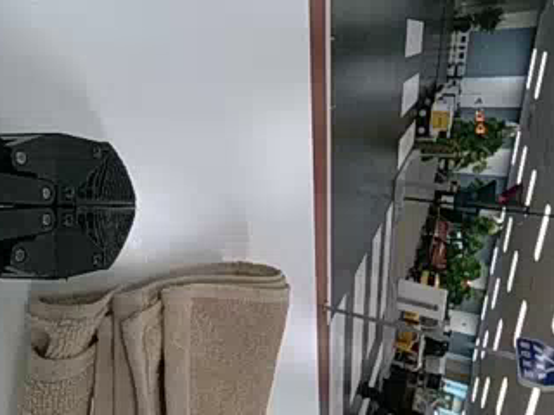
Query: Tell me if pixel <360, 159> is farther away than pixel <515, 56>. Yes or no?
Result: no
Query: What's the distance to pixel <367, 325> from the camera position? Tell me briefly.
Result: Pixel <367, 325> sits about 6.20 m away.
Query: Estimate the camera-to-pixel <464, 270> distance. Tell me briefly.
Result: I'd estimate 10.62 m.
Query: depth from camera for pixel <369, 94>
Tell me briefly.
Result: About 4.28 m.
